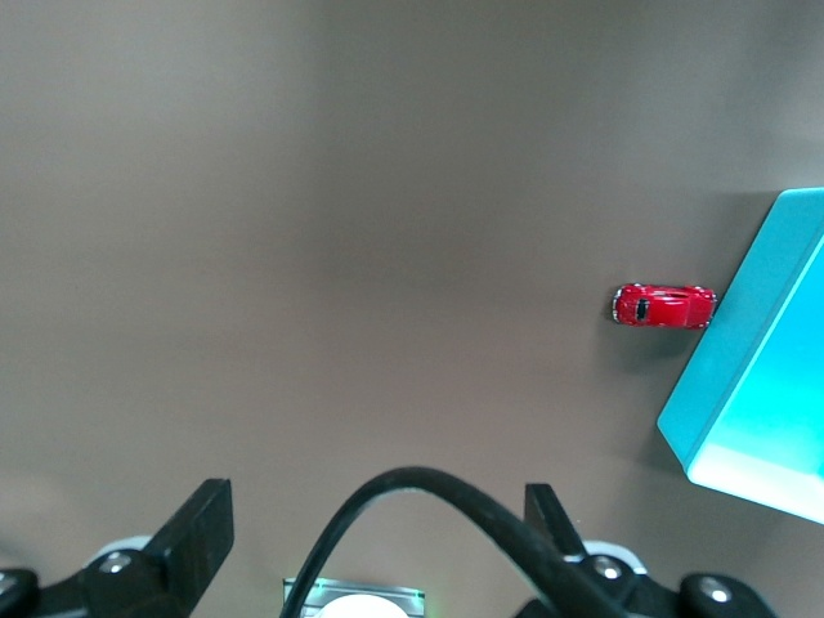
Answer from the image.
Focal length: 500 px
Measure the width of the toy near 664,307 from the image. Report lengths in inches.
1.7
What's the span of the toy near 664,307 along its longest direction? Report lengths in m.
0.105
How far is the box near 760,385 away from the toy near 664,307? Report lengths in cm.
17.6
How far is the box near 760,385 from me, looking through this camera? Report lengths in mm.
579
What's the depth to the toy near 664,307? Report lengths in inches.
20.7
